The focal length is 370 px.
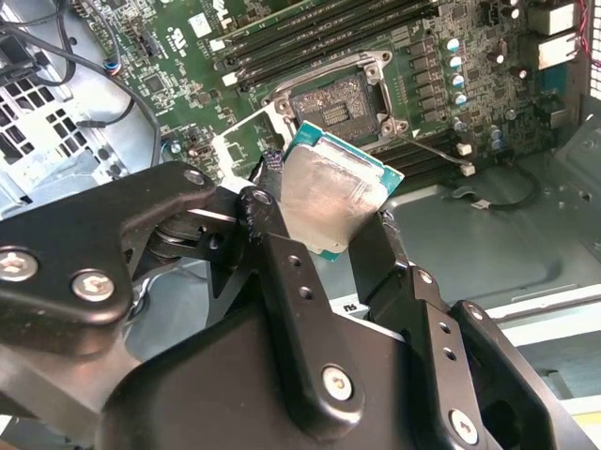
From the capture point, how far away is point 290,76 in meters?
0.276

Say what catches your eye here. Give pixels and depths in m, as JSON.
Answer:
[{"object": "cpu", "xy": [331, 199], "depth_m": 0.146}, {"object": "socket", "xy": [329, 102], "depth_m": 0.284}]

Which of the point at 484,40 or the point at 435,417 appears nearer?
the point at 435,417

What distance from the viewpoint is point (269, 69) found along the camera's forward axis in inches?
10.72

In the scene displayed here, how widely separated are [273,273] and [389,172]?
79mm

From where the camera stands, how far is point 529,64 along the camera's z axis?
25.8 cm

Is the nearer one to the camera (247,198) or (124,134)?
(247,198)

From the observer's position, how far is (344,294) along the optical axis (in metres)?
0.269

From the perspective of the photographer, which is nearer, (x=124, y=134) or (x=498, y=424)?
(x=498, y=424)

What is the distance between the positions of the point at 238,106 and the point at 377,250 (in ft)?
0.653

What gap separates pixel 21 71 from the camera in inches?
8.74

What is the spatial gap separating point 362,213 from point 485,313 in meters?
0.058

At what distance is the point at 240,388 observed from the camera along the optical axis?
6.0 cm

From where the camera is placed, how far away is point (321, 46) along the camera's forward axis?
0.263m

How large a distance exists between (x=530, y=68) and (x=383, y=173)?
202 millimetres

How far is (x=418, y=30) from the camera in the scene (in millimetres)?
257

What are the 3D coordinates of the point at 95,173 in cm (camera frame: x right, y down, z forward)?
(-13.1, -3.2, 23.9)

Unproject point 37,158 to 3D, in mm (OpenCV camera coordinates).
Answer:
(-186, -46, 263)
